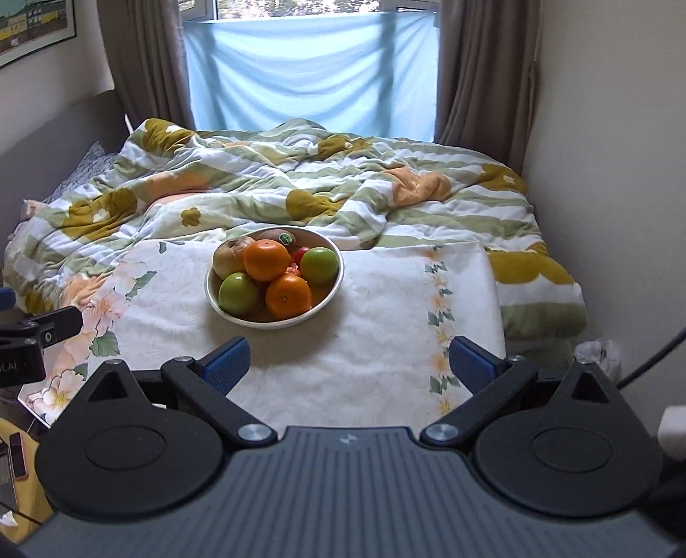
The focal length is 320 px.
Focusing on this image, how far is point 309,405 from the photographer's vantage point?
323mm

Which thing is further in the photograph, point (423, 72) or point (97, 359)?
point (423, 72)

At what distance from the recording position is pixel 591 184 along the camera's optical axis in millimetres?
732

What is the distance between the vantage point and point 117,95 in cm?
123.8

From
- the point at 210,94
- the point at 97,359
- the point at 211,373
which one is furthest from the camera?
the point at 210,94

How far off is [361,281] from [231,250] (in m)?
0.188

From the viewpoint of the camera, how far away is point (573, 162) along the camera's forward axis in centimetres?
82.9

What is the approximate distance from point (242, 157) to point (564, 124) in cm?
114.4

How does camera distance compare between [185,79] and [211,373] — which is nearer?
[211,373]

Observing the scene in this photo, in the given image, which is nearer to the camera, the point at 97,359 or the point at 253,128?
the point at 97,359

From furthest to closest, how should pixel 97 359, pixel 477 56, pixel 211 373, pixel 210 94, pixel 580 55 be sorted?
1. pixel 210 94
2. pixel 477 56
3. pixel 580 55
4. pixel 97 359
5. pixel 211 373

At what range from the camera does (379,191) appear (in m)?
0.893

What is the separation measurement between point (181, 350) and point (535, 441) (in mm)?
417

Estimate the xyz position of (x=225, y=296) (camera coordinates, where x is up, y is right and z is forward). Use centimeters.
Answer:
(-4.1, -15.2, 38.0)

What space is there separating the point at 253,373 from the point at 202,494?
0.336 m

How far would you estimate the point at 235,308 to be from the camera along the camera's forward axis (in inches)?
14.93

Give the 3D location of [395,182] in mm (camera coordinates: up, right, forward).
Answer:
(245, 148, 940)

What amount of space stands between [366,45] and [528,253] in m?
1.211

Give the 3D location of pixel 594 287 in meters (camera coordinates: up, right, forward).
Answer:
(-0.068, 0.711, 0.718)

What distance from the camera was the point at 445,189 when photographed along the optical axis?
0.965m

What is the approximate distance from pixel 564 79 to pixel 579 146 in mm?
274

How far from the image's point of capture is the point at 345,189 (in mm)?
977

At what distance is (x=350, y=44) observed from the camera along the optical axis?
1.246 meters
